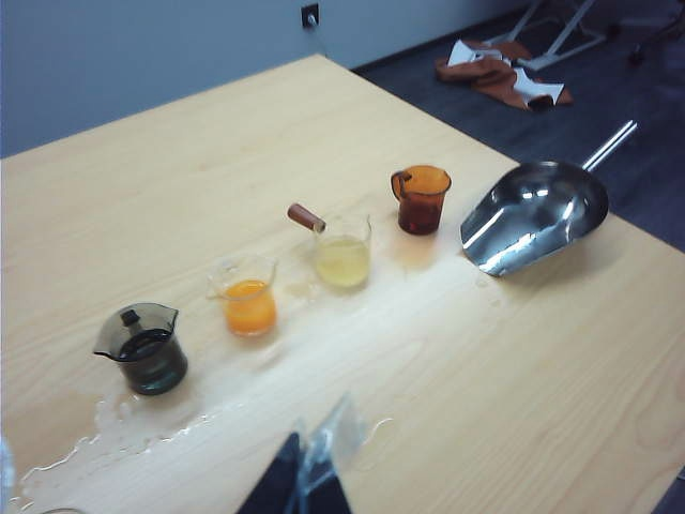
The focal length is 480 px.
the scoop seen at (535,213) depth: 55.8 centimeters.
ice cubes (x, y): Not in the image.
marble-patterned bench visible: No.
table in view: Yes.
